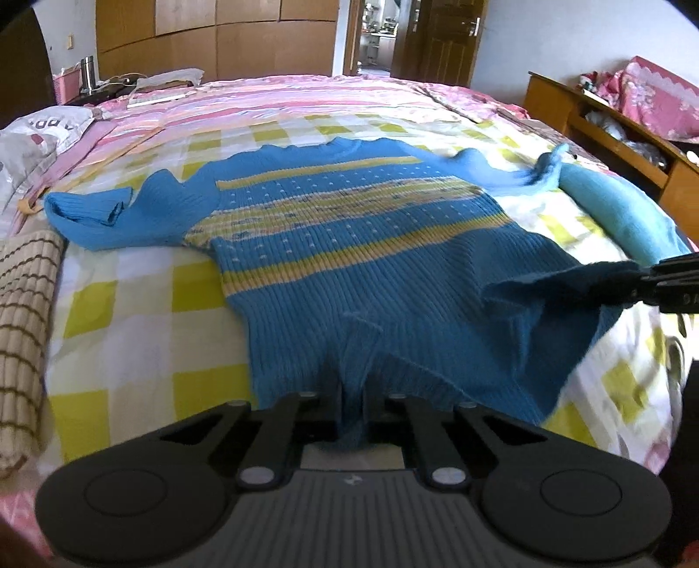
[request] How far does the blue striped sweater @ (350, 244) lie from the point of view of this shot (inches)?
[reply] 11.5 inches
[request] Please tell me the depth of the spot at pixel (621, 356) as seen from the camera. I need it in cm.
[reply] 24.7 centimetres
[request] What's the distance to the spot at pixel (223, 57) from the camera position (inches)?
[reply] 62.3 inches
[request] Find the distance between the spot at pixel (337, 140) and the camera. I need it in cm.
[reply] 44.2 centimetres
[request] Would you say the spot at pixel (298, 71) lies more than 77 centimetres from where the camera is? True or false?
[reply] true
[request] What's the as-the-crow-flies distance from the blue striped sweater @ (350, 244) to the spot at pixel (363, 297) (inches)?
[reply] 2.5 inches
